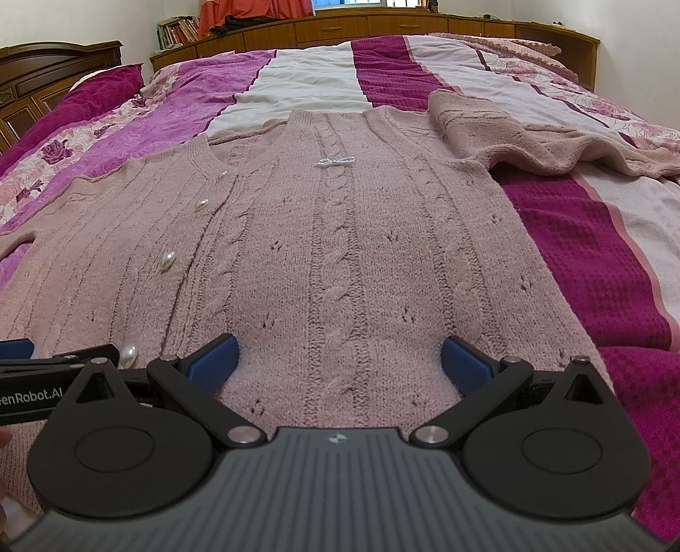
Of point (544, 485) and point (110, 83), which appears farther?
point (110, 83)

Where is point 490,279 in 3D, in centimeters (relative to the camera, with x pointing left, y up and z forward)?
(-7.9, -0.8, 15.2)

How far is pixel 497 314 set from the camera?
137 mm

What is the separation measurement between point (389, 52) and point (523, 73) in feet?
1.405

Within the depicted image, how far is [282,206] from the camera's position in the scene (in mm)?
215

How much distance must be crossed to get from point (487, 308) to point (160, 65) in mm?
2795

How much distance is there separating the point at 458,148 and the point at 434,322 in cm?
18.7

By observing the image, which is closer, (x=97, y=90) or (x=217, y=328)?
(x=217, y=328)

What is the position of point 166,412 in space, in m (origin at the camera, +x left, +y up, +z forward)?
(0.037, -0.032, 0.056)

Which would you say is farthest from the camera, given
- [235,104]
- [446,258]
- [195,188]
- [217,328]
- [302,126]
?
[235,104]

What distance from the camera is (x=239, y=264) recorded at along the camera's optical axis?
177 mm

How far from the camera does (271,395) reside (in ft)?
0.392

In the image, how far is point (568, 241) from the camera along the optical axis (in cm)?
17.1

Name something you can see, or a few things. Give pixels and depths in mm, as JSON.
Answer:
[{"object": "small beaded bow", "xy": [334, 161], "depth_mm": 273}]

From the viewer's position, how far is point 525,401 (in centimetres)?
7.2

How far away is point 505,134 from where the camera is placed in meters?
0.251

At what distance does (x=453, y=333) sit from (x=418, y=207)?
0.092m

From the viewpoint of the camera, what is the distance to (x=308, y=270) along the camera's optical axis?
169mm
